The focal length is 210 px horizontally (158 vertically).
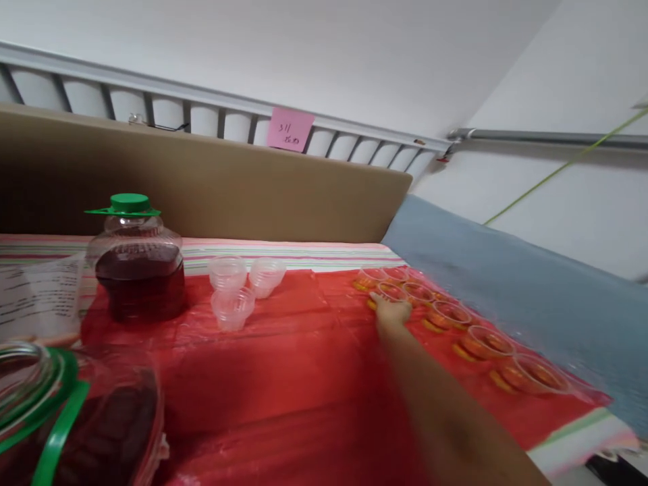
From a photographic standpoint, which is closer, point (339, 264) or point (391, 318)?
point (391, 318)

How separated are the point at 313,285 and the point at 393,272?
0.786 feet

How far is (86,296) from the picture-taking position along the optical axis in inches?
11.49

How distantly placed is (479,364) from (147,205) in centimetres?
68.3

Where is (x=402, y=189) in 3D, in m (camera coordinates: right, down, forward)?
(0.278, -0.262, 0.875)

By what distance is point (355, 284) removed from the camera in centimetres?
60.6

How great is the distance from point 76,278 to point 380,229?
0.953 metres

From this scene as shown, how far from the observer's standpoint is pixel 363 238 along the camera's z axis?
958 millimetres

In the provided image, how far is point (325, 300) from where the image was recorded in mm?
517

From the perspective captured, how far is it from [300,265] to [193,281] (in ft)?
0.959

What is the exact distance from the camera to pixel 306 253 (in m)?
0.713

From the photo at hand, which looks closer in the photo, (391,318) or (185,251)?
(391,318)

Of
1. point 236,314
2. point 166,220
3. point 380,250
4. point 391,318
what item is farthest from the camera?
point 380,250

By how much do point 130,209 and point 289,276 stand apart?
1.301ft

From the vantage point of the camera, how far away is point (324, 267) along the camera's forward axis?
63.8 centimetres

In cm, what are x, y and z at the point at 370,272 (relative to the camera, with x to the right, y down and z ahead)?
(11.6, 10.3, 60.5)

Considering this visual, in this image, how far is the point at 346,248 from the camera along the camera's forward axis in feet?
2.797

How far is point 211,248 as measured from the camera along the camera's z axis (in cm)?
57.1

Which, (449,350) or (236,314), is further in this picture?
(449,350)

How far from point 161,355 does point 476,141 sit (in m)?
1.365

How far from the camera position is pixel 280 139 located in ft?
2.267

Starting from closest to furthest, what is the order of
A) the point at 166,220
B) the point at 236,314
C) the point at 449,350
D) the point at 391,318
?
the point at 236,314 < the point at 391,318 < the point at 449,350 < the point at 166,220

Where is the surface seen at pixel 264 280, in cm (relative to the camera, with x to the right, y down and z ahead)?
(-12.3, 10.4, 42.2)
